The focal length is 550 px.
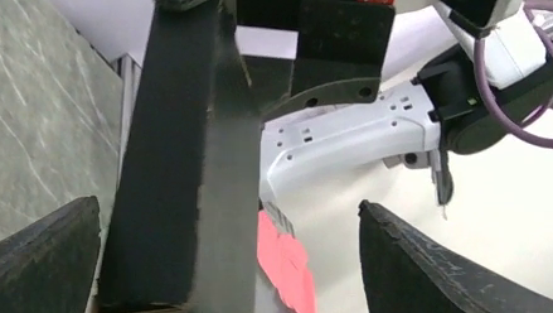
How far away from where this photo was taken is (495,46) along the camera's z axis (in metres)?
0.48

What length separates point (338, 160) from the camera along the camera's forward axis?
1.832ft

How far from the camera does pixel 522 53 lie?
0.49m

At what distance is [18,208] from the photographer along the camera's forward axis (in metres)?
0.45

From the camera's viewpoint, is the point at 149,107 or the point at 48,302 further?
the point at 149,107

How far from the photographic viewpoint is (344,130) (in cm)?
55.4

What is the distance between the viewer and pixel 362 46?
0.30 metres

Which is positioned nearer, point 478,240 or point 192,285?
point 192,285

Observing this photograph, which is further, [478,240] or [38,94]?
[478,240]

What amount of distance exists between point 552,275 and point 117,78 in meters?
2.03

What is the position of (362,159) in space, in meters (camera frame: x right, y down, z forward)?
(0.087, 0.003, 0.562)

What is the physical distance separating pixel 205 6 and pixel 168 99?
47 mm

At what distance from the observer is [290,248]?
42.72 inches

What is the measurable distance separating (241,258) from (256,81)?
0.421 feet

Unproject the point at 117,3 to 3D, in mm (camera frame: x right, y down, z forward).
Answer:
(-217, -209, 729)

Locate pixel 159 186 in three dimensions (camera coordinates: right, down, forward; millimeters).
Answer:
(-33, 8, 154)

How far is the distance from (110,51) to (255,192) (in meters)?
0.62

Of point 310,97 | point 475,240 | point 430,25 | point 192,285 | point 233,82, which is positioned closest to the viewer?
point 192,285

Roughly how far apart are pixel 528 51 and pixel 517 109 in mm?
59

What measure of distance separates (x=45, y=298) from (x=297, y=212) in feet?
4.07

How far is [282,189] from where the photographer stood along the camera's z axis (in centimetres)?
56.7

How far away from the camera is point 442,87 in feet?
1.80

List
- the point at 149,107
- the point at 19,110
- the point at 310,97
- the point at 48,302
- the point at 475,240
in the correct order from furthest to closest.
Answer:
the point at 475,240 > the point at 19,110 > the point at 310,97 > the point at 149,107 > the point at 48,302
